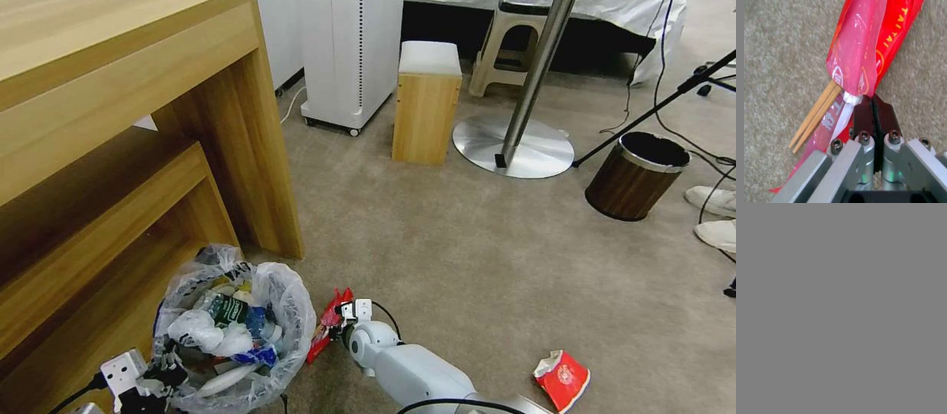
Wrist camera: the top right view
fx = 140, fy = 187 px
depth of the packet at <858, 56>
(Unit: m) 0.12 m
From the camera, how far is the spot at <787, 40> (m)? 0.19 m
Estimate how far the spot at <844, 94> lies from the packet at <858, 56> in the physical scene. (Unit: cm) 3 cm
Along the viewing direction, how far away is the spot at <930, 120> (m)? 0.12 m
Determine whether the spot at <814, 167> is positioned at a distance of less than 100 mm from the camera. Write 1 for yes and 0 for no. 1
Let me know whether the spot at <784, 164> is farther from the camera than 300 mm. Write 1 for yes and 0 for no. 0
